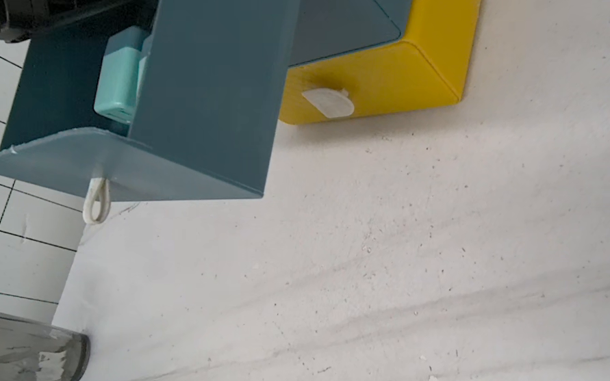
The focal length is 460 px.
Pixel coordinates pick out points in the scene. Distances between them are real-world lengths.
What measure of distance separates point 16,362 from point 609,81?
2.057ft

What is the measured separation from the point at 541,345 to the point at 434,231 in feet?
0.32

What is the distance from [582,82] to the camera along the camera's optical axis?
265 millimetres

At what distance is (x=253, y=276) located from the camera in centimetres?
42.3

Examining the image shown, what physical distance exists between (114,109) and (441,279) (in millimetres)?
220

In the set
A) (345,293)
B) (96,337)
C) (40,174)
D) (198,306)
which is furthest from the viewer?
(96,337)

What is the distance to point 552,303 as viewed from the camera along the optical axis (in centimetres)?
23.4

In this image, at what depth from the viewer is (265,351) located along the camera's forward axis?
0.38 m

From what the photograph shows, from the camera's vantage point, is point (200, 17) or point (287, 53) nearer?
point (200, 17)

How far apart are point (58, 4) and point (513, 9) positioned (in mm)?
275

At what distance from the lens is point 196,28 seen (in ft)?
0.60

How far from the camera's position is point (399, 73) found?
306mm

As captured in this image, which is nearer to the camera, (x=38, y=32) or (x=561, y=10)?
(x=38, y=32)

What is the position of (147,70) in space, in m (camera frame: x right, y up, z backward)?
(-0.053, 0.038, -0.172)

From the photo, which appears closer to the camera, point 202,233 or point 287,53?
point 287,53

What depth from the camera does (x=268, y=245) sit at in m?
0.42

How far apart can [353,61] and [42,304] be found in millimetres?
675

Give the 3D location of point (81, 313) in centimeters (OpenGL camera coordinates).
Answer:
(-30.1, -16.0, -65.4)

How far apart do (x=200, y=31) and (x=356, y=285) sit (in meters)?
0.21

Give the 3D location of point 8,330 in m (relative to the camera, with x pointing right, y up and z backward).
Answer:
(-0.328, -0.149, -0.545)

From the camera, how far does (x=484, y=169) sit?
11.50 inches

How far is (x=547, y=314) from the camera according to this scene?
0.765 feet

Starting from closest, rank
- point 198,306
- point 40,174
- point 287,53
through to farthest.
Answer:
point 287,53, point 40,174, point 198,306
